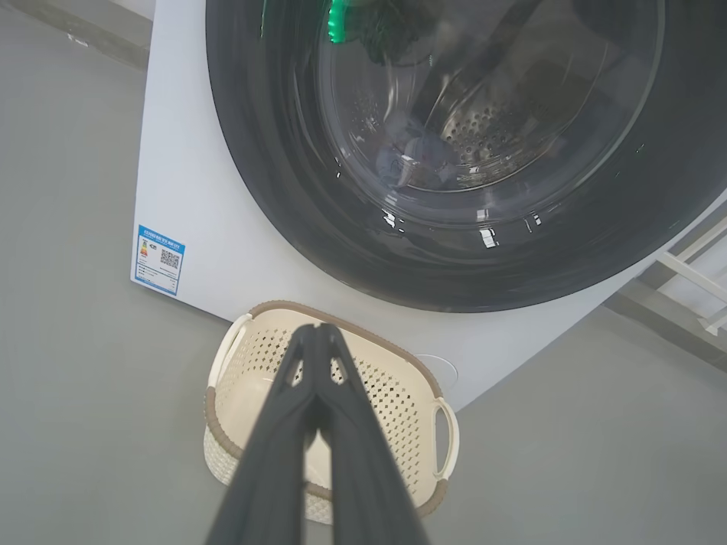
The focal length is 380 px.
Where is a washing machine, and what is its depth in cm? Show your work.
Pixel: (490, 201)
Endpoints: (135, 203), (717, 203)
Apparent size = 717 - 135 = 582 px
Physical size ~ 62.5 cm
Distance from the camera = focal length * physical size / apparent size = 380 * 62.5 / 582 = 40.8 cm
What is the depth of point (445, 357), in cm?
56.4
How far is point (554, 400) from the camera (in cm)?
79.9
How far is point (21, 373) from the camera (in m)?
0.446
